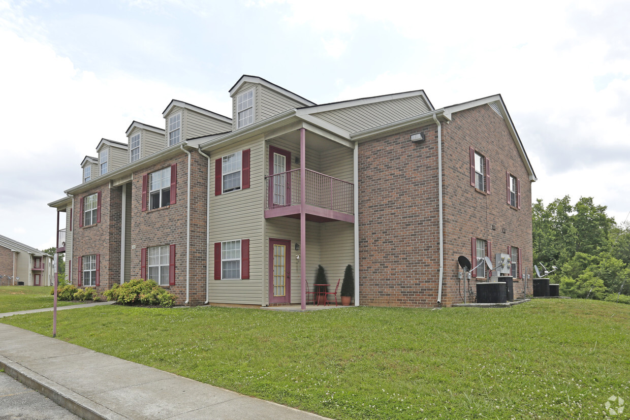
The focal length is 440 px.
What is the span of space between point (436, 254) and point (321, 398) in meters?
8.36

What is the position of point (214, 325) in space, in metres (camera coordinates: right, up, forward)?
(-2.27, -2.63, 9.97)

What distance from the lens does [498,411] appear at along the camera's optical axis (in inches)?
168

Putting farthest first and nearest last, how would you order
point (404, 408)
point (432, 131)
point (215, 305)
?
point (215, 305)
point (432, 131)
point (404, 408)

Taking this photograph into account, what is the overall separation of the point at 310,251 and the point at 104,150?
49.5 feet

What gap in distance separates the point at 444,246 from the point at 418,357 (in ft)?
21.7

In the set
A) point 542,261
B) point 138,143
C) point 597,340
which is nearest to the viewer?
point 597,340

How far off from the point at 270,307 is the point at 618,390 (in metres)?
10.2

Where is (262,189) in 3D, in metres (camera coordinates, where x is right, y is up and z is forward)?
(-1.70, 0.66, 14.26)

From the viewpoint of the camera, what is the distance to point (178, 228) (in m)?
16.3

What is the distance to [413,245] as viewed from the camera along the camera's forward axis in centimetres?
1293

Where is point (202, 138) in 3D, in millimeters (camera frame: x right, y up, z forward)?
(-4250, 2686, 16609)

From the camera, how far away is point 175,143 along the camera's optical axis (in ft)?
61.0

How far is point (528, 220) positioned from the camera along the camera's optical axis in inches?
784

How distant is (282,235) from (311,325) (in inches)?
229

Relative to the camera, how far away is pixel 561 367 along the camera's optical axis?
5.66m

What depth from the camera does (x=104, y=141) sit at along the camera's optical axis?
23797 millimetres

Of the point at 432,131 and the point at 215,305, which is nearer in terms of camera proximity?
the point at 432,131

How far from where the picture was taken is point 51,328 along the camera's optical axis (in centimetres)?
1107

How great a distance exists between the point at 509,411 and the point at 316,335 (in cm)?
427

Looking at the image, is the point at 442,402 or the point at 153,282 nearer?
the point at 442,402

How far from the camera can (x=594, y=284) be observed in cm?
2228
